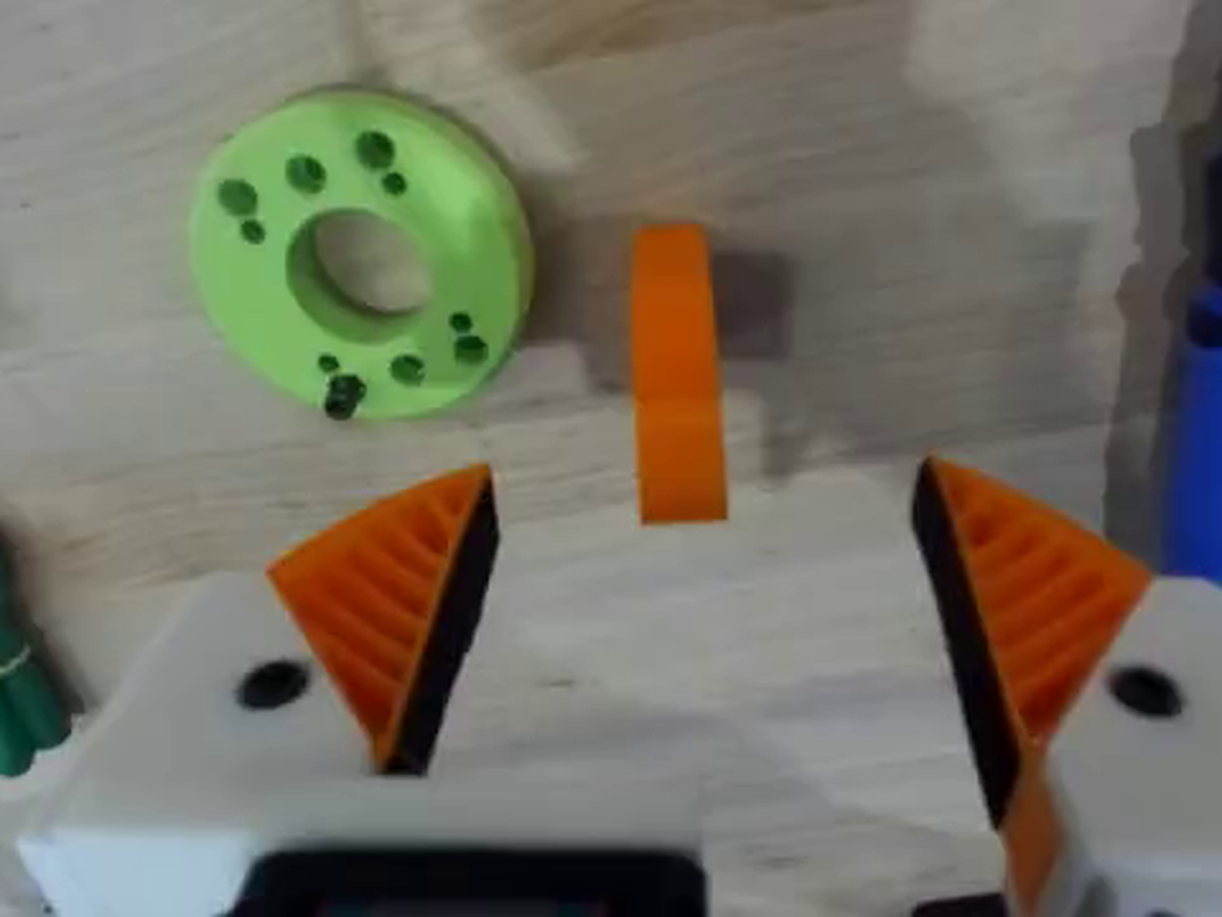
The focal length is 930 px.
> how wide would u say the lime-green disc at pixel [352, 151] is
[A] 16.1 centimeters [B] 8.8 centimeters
B
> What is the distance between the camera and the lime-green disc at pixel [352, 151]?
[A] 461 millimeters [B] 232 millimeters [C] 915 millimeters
B
